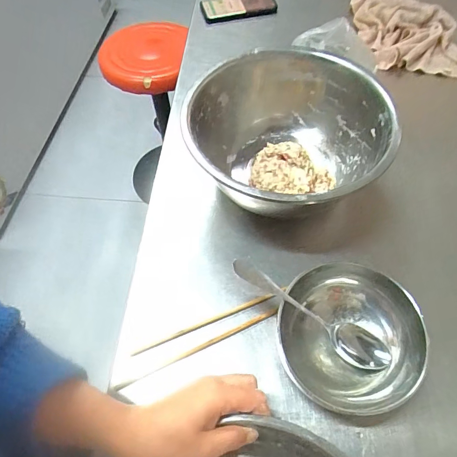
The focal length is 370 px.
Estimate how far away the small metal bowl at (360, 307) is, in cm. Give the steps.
Opposite edges: (352, 263), (352, 415)
Physical size across the line of sight ~ 17.0 cm
Size in the image = 415 - 263 = 152 px
Distance from the camera = focal length * physical size / size in the image = 370 * 17.0 / 152 = 41.4 cm
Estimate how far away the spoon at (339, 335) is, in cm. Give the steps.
Opposite edges: (233, 269), (390, 364)
Physical size across the line of sight ~ 20.0 cm
Size in the image = sqrt((390 - 233)**2 + (364 - 269)**2) = 184 px
Distance from the camera = focal length * physical size / size in the image = 370 * 20.0 / 184 = 40.2 cm
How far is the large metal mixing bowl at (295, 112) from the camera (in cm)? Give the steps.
Opposite edges: (180, 129), (401, 130)
Physical size across the line of sight ~ 31.6 cm
Size in the image = sqrt((401 - 180)**2 + (130 - 129)**2) = 221 px
Distance from the camera = focal length * physical size / size in the image = 370 * 31.6 / 221 = 52.9 cm
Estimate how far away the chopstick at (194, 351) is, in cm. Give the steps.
Opposite edges: (109, 387), (278, 373)
Physical size across the line of sight ~ 20.1 cm
Size in the image = sqrt((278 - 109)**2 + (387 - 373)**2) = 170 px
Distance from the camera = focal length * physical size / size in the image = 370 * 20.1 / 170 = 43.7 cm
